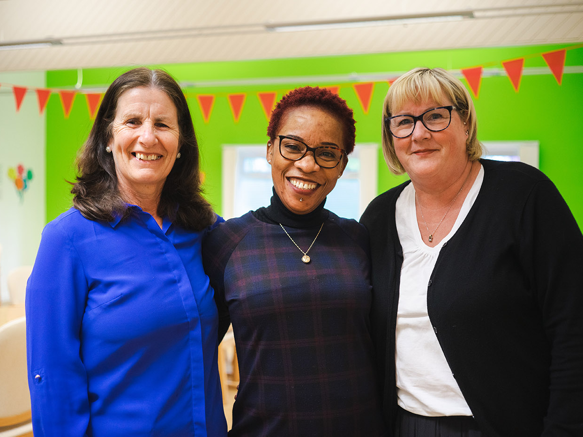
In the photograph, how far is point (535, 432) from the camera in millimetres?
1376

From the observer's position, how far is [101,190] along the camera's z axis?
1.49m

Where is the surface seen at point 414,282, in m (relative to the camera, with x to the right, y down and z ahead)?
(0.35, 0.18, 1.50)

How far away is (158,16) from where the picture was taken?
548cm

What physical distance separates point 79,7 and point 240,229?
16.9 ft

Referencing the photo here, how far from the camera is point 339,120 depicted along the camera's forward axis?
166cm

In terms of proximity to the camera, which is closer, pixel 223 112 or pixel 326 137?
pixel 326 137

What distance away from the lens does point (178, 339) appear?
1400 millimetres

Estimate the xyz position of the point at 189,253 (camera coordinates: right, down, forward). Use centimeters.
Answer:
(-30, 10, 156)

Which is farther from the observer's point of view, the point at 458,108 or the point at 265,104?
the point at 265,104

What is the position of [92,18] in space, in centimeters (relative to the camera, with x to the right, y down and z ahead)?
(-212, -213, 568)

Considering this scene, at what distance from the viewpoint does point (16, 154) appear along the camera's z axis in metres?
8.32

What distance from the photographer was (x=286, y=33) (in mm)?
5328

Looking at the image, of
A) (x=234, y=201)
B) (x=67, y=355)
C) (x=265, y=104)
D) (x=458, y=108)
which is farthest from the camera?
(x=234, y=201)

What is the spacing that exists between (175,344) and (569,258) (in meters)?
1.01

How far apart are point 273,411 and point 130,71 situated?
3.36ft

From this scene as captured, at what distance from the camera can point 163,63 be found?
5.51 m

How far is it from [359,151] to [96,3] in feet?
11.8

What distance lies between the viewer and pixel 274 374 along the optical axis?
1444 millimetres

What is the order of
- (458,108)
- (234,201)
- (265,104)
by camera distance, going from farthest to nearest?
(234,201)
(265,104)
(458,108)

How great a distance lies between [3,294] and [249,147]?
4511mm

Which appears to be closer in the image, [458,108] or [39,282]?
[39,282]

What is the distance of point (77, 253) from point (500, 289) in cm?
107
